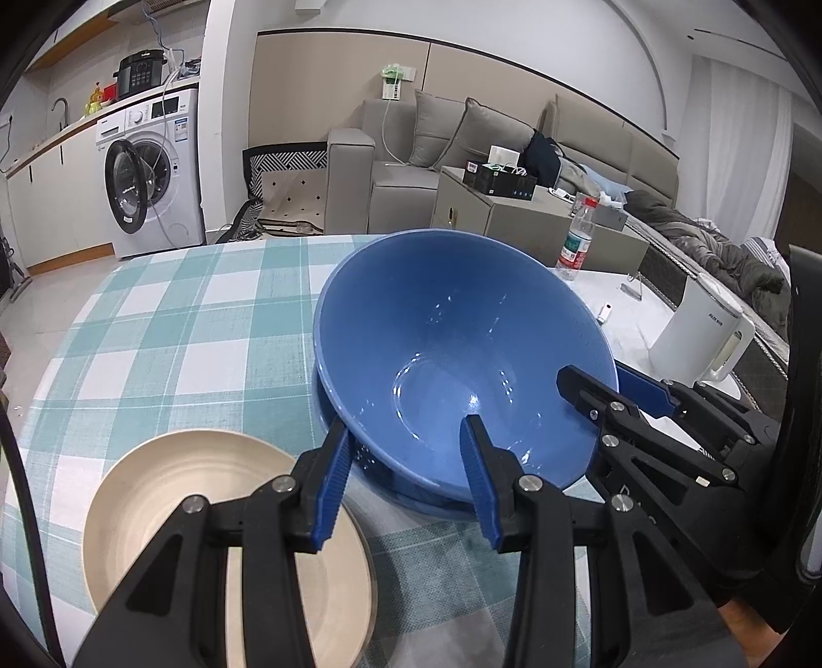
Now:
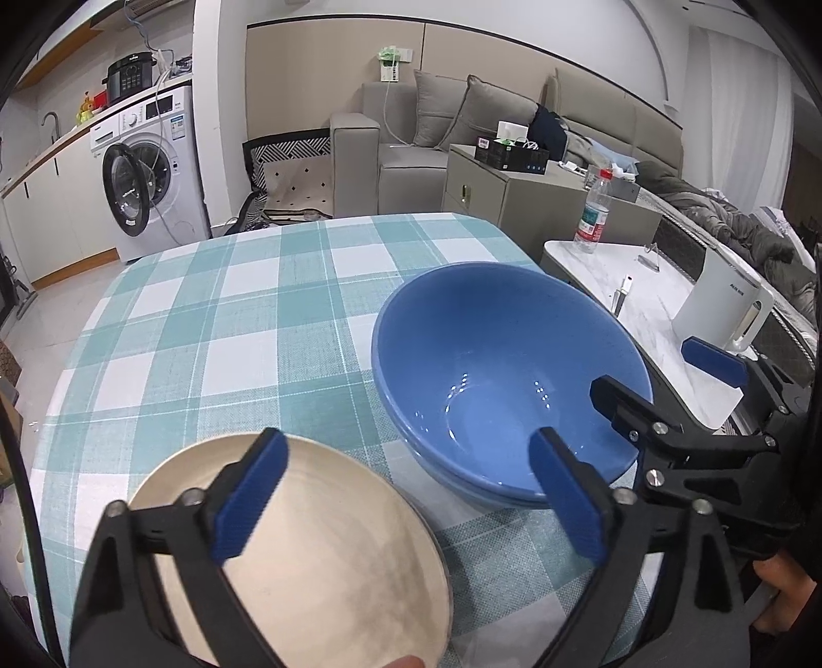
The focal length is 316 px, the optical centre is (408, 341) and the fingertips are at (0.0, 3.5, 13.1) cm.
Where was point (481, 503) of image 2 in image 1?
[419, 514]
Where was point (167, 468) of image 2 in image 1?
[134, 456]
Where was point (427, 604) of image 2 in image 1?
[340, 604]
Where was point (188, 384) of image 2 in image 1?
[164, 383]
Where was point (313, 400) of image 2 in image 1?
[273, 406]
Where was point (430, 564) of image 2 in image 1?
[353, 566]
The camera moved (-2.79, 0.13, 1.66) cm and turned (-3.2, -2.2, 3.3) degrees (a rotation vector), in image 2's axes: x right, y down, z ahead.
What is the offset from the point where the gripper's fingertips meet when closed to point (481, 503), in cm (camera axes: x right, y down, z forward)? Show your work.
Match in image 1: (419, 514)
Lens distortion: too large to triangulate
Estimated depth ≈ 19.4 cm
Right of the camera ≈ 5.0 cm
Down from the camera ≈ 11.2 cm
From the fingertips = (right, down, depth) - fingertips = (5.0, 11.2, 19.4) - (0.0, 3.5, 13.1) = (5.0, 7.7, 6.3) cm
Would the fingertips close on that exact spot? no
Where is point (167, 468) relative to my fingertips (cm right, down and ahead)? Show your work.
Match in image 1: (134, 456)
Lens distortion: too large to triangulate
Estimated depth ≈ 14.4 cm
Right of the camera ≈ -15.3 cm
Down from the camera ≈ 8.0 cm
From the fingertips = (right, down, depth) - fingertips = (-15.3, 8.0, 14.4) - (0.0, 3.5, 13.1) = (-15.3, 4.5, 1.3) cm
Would the fingertips close on that exact spot? no
